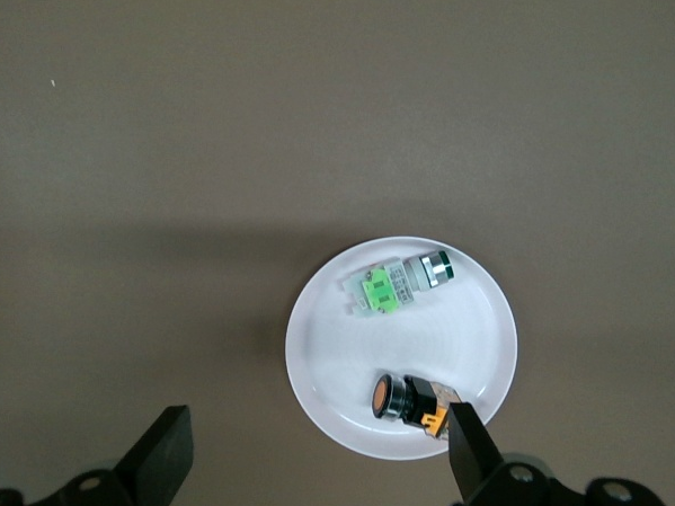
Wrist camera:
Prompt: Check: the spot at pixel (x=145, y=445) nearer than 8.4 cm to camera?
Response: no

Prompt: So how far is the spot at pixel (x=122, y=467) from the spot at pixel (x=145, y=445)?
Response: approximately 8 mm

